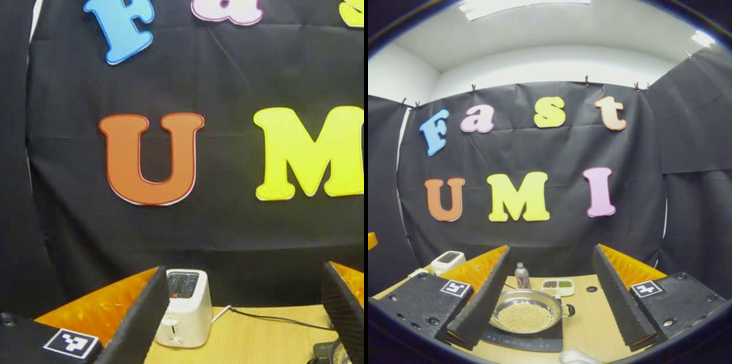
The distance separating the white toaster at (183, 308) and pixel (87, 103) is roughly 0.69 m.
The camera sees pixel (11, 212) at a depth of 0.80 m.
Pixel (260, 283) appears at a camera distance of 0.84 m.
